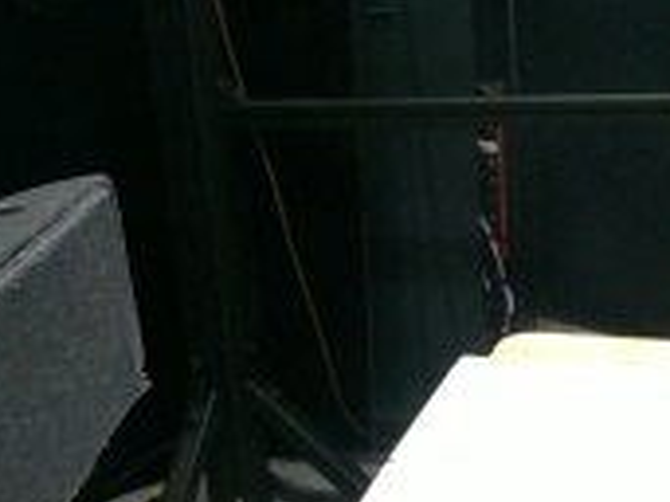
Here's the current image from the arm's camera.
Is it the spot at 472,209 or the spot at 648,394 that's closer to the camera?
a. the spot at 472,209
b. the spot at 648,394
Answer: b.
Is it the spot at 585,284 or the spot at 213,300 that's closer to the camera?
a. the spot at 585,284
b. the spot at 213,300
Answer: b.
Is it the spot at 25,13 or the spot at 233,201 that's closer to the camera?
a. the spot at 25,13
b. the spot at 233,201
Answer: a.
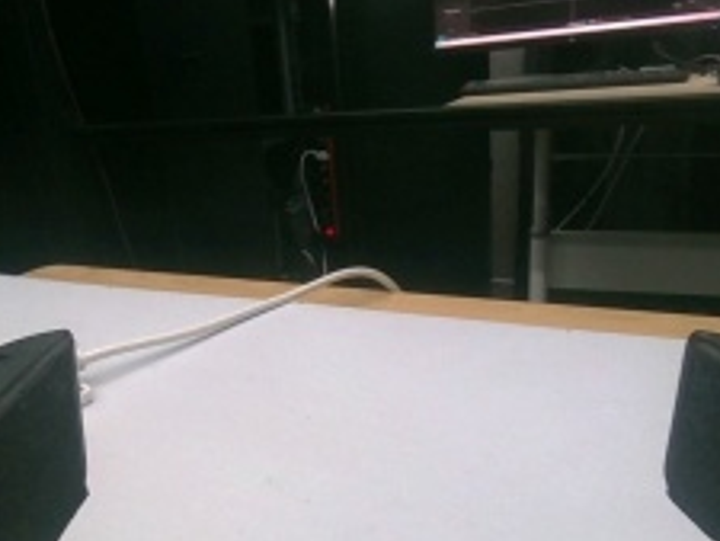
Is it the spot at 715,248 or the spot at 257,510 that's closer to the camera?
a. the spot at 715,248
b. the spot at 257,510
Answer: b.
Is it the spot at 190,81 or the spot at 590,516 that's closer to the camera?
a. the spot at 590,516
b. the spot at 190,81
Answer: a.
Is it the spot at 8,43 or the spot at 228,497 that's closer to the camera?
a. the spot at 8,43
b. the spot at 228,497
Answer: b.
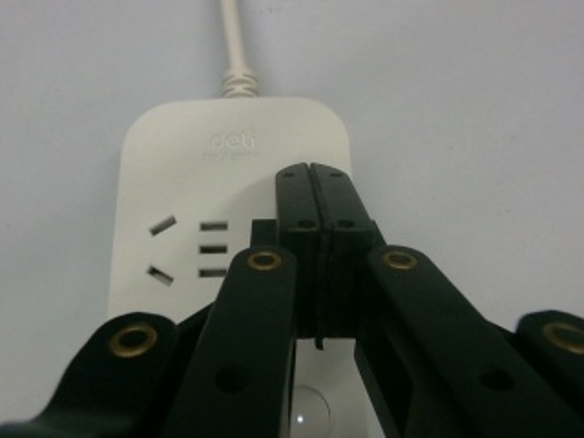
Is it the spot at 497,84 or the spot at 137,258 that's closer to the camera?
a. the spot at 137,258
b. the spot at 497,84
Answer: a.
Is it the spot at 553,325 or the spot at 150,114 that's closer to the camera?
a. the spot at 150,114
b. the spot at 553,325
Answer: b.
